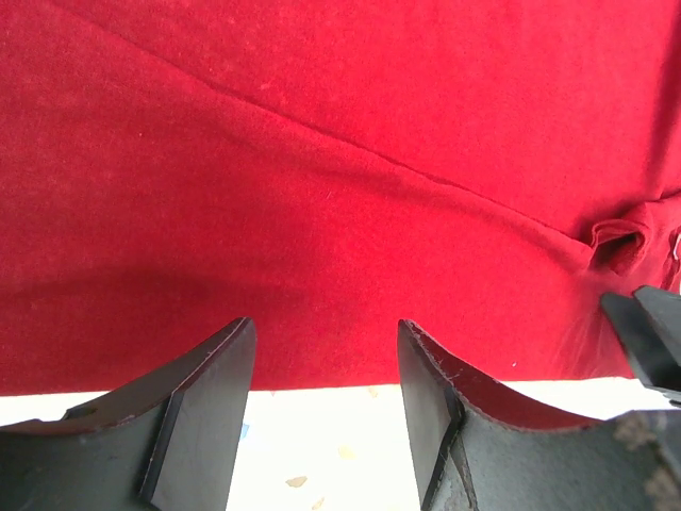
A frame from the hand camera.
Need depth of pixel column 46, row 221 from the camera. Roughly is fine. Its depth is about 13 cm.
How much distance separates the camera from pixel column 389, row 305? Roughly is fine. It's roughly 22 cm from the lens.
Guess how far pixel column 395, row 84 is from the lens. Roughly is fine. Approximately 19 cm.
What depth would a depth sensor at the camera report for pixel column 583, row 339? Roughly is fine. 35 cm from the camera.
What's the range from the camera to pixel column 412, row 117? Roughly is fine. That's 20 cm.
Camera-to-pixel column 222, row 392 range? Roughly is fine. About 11 cm.
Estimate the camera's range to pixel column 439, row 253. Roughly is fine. Looks like 23 cm.
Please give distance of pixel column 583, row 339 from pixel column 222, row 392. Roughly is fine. I'd say 33 cm.
